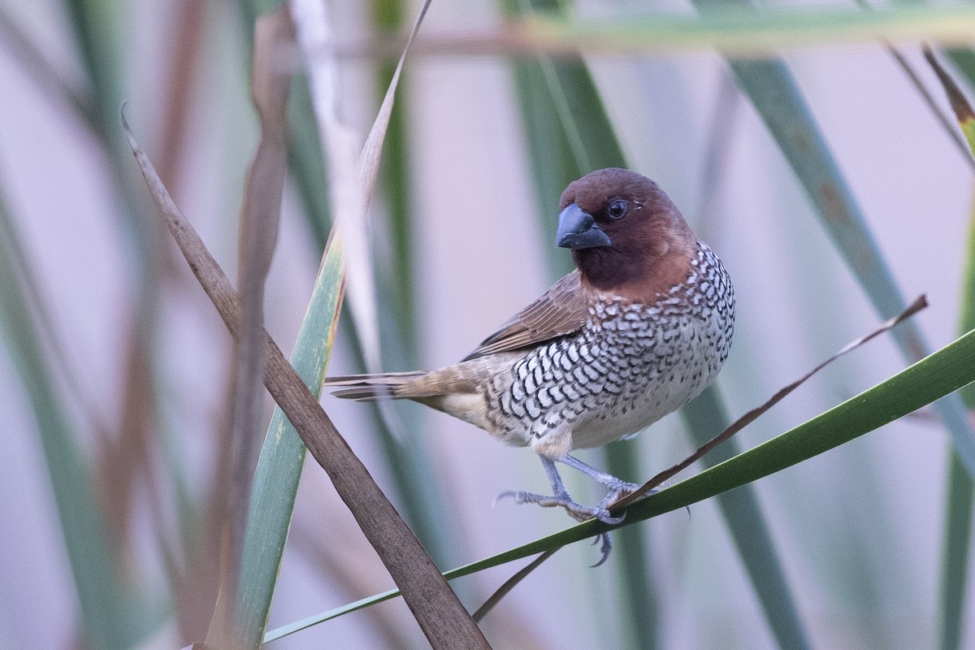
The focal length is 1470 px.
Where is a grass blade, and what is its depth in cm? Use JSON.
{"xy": [330, 453], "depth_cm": 28.8}
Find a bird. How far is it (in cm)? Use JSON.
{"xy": [591, 340], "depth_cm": 41.2}
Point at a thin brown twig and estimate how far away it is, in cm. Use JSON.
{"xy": [764, 406], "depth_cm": 29.0}
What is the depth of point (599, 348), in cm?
41.0
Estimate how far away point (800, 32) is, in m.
0.265
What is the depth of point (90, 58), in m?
0.355
